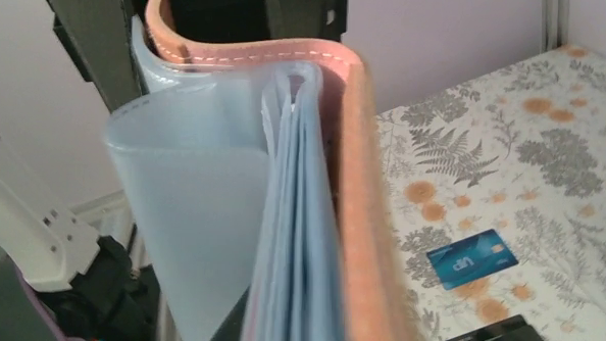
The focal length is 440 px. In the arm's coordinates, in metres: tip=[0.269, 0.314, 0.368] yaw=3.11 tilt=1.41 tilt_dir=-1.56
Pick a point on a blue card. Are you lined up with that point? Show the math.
Blue card: at (475, 257)
Where the gripper would land, going straight down: (313, 290)
Offset right in the image ≈ 0.092 m
Offset up in the image ≈ 0.270 m
Image right, in the arm's axes = (cos(yaw), sin(yaw)) = (cos(3.11), sin(3.11)) = (-1.000, 0.032)
Image up, in the arm's axes = (-sin(yaw), cos(yaw)) = (-0.032, -1.000)
Move = offset right × image right + offset up × image up = 0.092 × (-1.000, 0.032) + 0.270 × (-0.032, -1.000) = (-0.101, -0.267) m
New position = tip + move = (0.269, 0.314) + (-0.101, -0.267) = (0.168, 0.047) m
Length of the move = √((-0.101)² + (-0.267)²) = 0.285 m
Lined up (within 0.02 m)? 0.285 ≥ 0.02, so no
